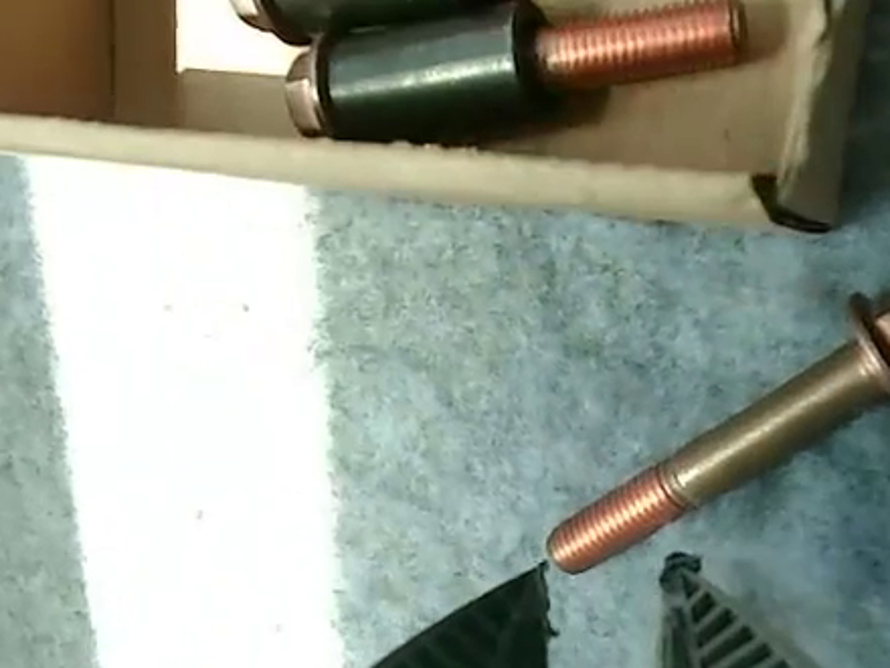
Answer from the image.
how big is the copper bolt seen at x=696, y=35 lengthwise
[mm] Number only.
31

Depth of the copper bolt seen at x=696, y=35 from the viewer (mm)? Number only.
131

